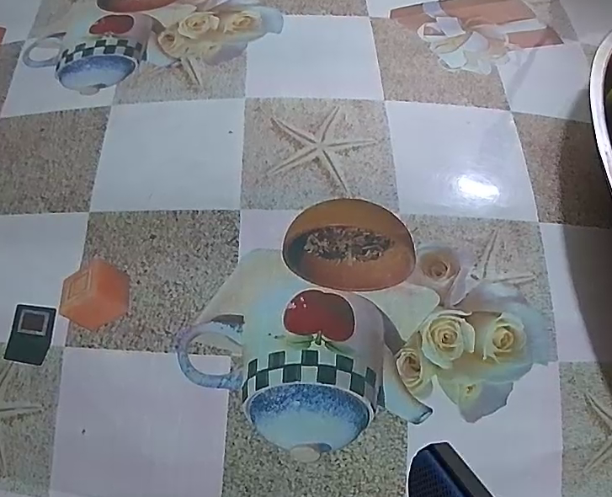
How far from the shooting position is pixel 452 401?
0.619ft

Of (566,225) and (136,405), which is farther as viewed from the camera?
(566,225)

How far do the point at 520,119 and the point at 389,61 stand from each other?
0.241 feet

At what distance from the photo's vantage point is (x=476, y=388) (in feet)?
0.626

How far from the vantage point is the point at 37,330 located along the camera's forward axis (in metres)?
0.191

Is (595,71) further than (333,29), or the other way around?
(333,29)

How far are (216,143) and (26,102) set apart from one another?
114mm

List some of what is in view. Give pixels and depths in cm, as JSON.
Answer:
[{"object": "tabletop", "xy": [163, 152], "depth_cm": 23.0}]

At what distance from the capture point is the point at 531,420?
0.610ft

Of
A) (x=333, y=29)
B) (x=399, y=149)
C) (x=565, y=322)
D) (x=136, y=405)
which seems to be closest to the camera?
(x=136, y=405)

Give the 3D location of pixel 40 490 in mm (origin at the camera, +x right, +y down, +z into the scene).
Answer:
(-99, 94, 165)

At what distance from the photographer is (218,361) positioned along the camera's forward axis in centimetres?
19.0

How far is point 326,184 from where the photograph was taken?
22.4cm

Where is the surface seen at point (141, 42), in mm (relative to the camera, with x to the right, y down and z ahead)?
(-86, -116, 261)

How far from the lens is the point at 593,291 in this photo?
210 millimetres

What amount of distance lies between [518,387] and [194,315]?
13.4 centimetres

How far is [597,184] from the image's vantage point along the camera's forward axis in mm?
233

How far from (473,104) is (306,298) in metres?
0.134
